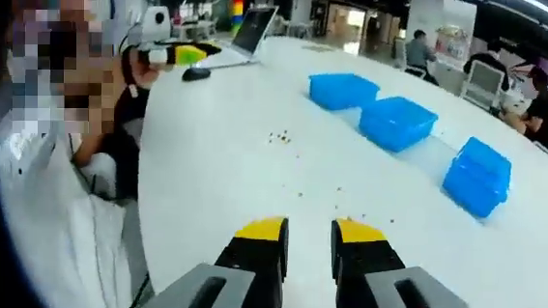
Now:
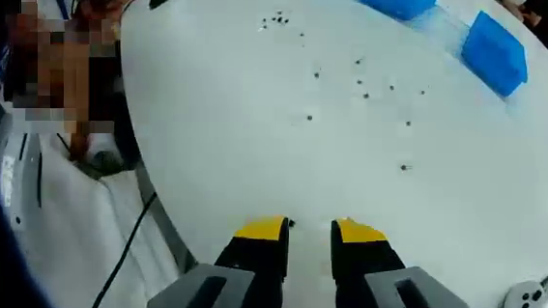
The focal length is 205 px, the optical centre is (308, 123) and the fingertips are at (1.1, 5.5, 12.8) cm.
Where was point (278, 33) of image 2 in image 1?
[278, 150]
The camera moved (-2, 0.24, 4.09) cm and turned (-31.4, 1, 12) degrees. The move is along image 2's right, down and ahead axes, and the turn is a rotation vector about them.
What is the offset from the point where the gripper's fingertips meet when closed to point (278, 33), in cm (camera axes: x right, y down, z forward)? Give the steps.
In image 1: (278, 150)
Lens distortion: too large to triangulate
Depth: about 26.4 cm
Right of the camera: about -4.2 cm
Down from the camera: about -12.6 cm
Offset = (right, down, depth) - fingertips = (-4.2, -12.6, 26.4) - (1.1, 5.5, 12.8) = (-5.3, -18.1, 13.6) cm
Is that point where the fingertips would close? no
